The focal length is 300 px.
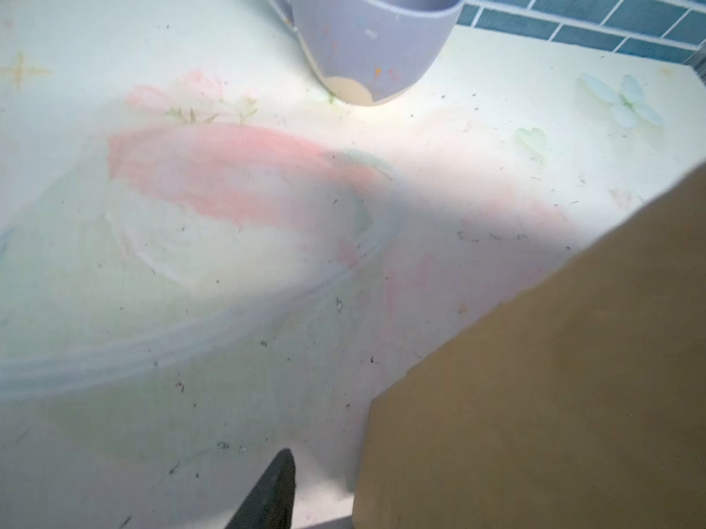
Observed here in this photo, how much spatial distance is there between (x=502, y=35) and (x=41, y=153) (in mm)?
441

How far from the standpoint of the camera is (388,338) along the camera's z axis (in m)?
0.179

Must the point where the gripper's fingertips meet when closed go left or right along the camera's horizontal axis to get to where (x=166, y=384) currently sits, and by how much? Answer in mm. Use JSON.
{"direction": "left", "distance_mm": 94}

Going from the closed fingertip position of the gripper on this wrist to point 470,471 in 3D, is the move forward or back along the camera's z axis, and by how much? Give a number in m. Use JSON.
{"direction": "back", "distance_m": 0.017}

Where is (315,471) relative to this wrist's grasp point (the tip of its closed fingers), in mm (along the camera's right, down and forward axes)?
(-21, 38, 52)

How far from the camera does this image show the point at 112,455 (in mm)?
129

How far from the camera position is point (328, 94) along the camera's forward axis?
25.5cm

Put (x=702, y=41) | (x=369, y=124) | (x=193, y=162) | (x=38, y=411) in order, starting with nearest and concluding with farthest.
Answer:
1. (x=38, y=411)
2. (x=193, y=162)
3. (x=369, y=124)
4. (x=702, y=41)

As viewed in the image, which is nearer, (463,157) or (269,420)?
(269,420)

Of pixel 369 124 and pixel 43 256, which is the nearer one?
pixel 43 256

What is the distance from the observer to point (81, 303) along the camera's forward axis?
15.3cm

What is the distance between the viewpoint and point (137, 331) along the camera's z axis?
15.3 centimetres

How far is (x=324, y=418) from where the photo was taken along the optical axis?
153mm

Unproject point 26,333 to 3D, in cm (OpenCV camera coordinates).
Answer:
(-15.4, 3.1, 14.3)

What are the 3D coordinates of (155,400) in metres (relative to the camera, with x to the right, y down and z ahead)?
(-0.095, 0.061, 0.141)

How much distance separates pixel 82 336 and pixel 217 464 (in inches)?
3.50

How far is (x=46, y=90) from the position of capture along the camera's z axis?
0.656 feet

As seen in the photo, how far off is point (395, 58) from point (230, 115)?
0.120m

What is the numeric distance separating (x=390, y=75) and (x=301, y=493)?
0.797ft

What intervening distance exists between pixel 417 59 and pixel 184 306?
0.207 metres

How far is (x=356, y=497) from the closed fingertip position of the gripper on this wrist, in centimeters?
6.8

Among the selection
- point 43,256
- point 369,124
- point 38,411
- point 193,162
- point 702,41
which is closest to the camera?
point 38,411

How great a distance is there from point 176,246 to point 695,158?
556 mm

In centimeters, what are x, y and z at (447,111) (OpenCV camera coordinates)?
(8.8, -13.0, 28.2)

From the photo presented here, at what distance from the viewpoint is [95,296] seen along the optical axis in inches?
6.12

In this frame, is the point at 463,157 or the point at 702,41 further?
the point at 702,41

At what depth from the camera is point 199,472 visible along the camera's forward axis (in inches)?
5.22
